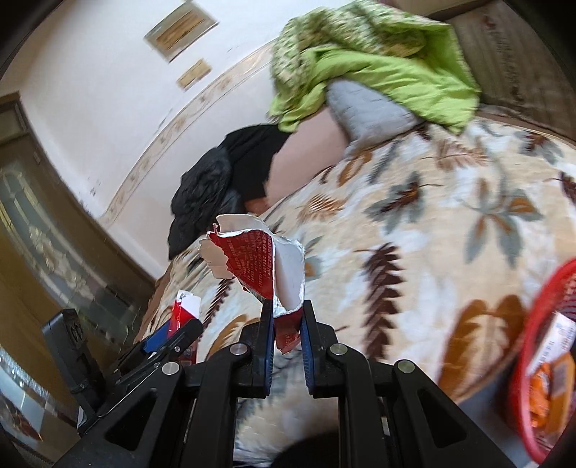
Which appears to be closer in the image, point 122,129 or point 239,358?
point 239,358

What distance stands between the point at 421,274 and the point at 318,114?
70.0 cm

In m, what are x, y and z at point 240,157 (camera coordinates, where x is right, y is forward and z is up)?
(-0.170, 0.803, 0.360)

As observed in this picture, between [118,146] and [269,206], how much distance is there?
0.98 meters

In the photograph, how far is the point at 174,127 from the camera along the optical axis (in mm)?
890

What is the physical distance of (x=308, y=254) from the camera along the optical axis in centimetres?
41.0

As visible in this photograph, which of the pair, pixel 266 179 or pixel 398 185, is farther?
pixel 266 179

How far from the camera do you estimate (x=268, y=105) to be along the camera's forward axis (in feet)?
2.88

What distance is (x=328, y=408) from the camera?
0.19 m

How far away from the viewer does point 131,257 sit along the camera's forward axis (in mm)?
1172

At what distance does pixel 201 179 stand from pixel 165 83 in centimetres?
62.0

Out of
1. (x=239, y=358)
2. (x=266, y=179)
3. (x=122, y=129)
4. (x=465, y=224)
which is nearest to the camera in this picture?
(x=239, y=358)

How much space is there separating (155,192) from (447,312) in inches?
51.69

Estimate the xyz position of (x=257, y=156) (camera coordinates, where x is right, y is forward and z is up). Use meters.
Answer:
(-0.098, 0.772, 0.344)

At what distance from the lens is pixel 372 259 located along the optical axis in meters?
0.30

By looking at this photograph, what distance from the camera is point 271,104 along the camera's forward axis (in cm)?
75.9

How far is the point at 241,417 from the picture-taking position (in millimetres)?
231
